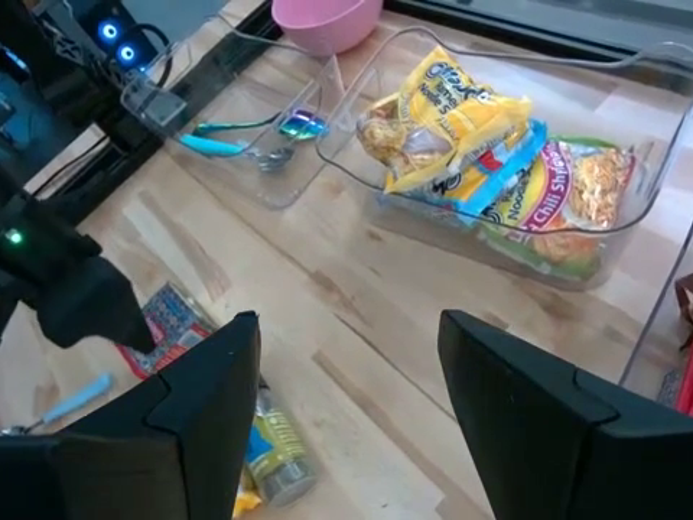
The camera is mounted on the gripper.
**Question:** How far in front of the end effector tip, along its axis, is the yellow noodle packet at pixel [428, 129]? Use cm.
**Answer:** 27.7 cm

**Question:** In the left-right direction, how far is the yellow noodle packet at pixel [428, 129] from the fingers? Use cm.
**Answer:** 7.6 cm right

